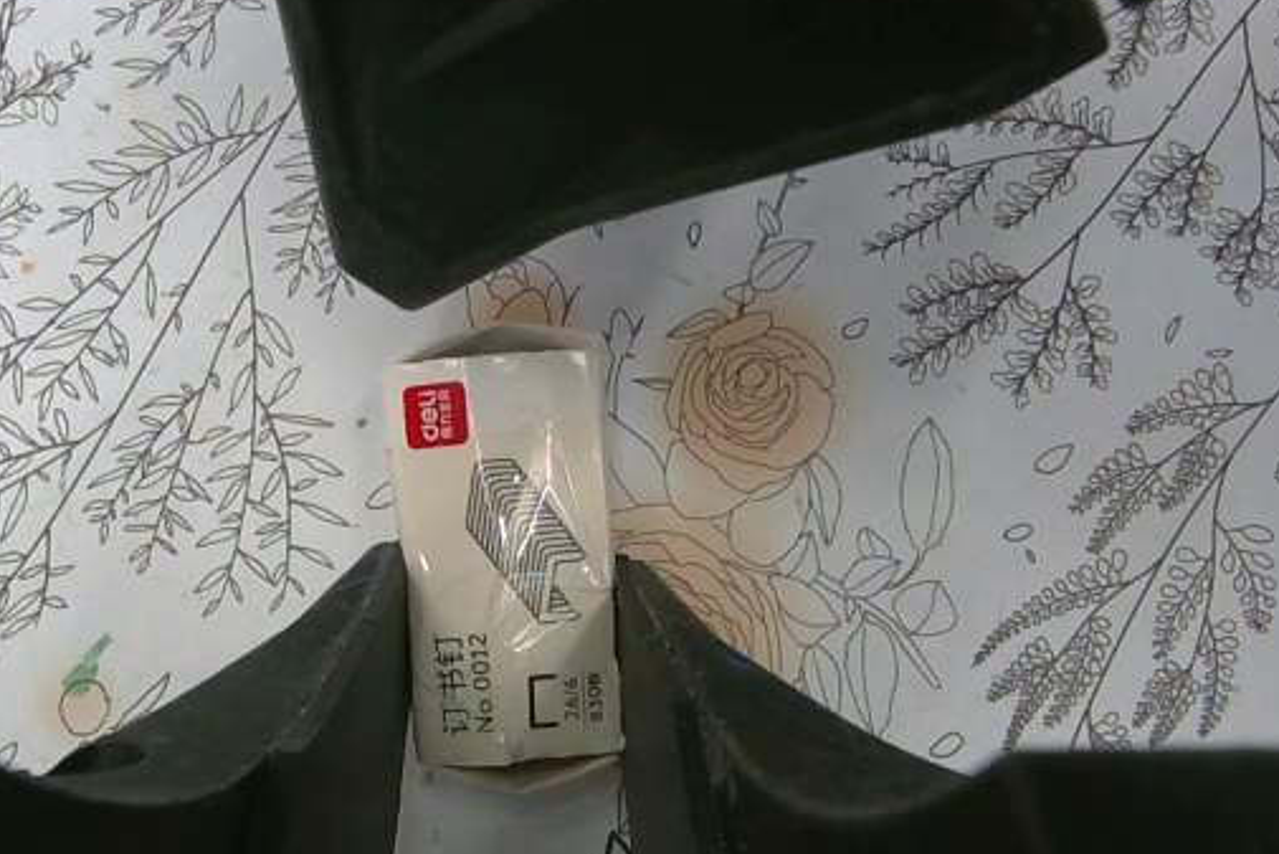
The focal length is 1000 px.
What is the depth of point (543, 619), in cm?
13.0
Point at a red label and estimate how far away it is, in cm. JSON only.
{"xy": [434, 409], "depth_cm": 13.4}
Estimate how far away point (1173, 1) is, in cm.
16.4
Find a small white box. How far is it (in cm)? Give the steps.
Pixel: (497, 409)
Edges: (492, 328), (512, 763)
Apparent size = sqrt((512 - 492)^2 + (763 - 328)^2) = 435 px
True size: about 5.9 cm
Depth = focal length * true size / apparent size = 1000 * 5.9 / 435 = 13.6 cm
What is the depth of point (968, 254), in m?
0.159
